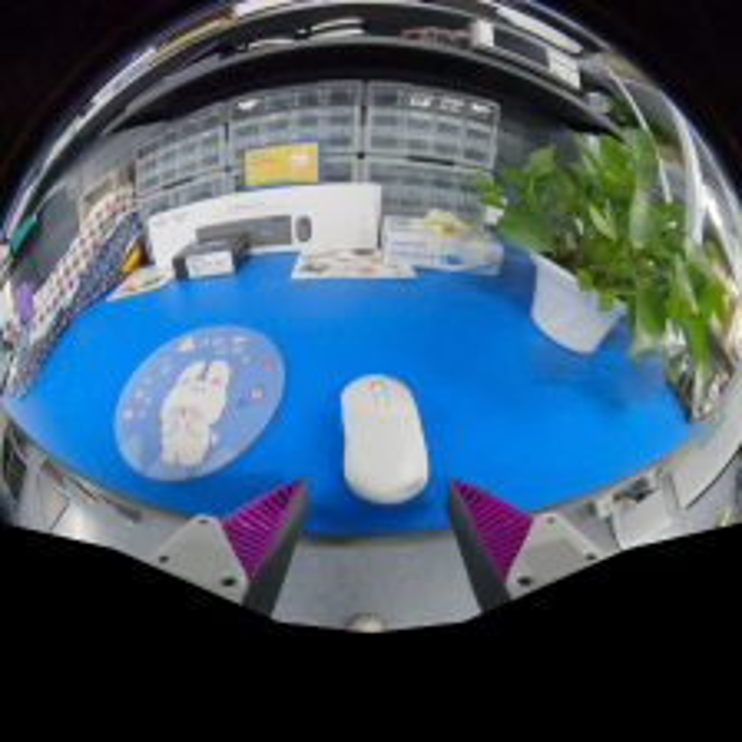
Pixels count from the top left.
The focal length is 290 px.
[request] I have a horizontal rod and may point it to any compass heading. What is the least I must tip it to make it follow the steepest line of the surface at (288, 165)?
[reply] 89°
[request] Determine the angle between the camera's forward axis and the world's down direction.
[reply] 46°
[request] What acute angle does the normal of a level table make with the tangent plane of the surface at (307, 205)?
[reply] 2°
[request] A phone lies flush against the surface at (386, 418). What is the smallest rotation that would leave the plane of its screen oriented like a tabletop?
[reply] 5°
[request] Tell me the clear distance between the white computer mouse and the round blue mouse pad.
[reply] 61 mm
